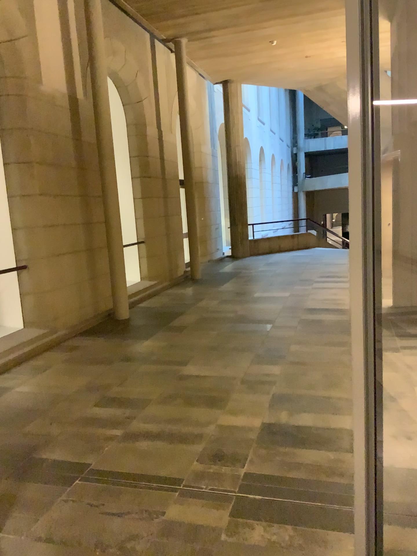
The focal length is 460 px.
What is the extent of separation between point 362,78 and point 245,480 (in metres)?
2.08

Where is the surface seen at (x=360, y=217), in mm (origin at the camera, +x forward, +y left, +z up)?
(1396, -462, 165)

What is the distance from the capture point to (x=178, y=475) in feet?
8.48

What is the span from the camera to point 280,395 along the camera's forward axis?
357 cm

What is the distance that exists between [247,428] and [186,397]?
71 cm

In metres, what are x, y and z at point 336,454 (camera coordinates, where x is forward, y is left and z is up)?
(2.71, -0.76, -1.07)

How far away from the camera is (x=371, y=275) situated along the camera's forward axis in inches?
58.3

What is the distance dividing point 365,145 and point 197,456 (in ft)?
6.97

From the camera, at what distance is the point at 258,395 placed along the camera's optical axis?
11.8 ft

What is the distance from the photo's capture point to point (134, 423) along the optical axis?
3258 mm

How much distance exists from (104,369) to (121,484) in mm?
1940

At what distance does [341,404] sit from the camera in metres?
3.32

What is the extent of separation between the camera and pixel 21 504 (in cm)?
241

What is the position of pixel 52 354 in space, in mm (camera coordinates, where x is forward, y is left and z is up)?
(4891, 1644, -868)

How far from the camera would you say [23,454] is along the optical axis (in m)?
2.92

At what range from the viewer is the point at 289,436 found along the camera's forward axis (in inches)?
116

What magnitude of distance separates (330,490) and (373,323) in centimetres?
129

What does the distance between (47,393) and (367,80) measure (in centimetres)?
353
